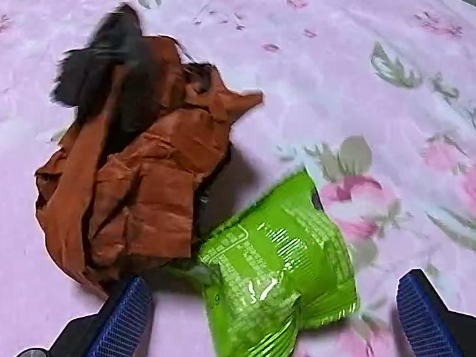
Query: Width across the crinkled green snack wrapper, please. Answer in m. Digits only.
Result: 0.046
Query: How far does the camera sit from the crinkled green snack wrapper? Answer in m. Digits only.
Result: 0.108
